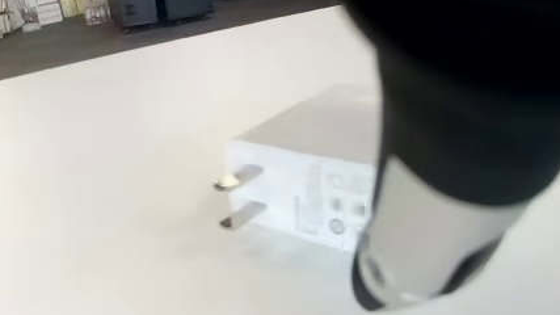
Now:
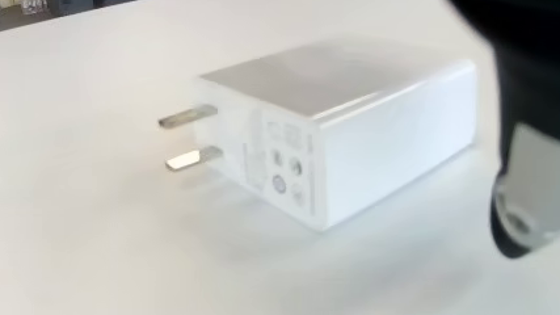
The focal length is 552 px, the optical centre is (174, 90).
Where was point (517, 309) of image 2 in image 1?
out of view
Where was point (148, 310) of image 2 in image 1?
out of view
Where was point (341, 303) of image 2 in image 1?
out of view
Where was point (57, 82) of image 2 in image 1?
[66, 155]
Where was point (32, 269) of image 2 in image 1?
out of view
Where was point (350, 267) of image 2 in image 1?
out of view
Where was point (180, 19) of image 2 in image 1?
[221, 67]
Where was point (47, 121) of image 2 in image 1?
[38, 219]
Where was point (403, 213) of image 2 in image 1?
out of view
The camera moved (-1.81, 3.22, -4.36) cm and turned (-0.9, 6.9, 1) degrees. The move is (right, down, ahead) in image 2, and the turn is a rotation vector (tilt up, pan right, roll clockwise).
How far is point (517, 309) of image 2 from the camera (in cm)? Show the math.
Match in image 1: out of view, so can't triangulate
Depth: about 8.2 cm
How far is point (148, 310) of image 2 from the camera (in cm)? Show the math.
Match in image 1: out of view, so can't triangulate
Depth: about 10.7 cm
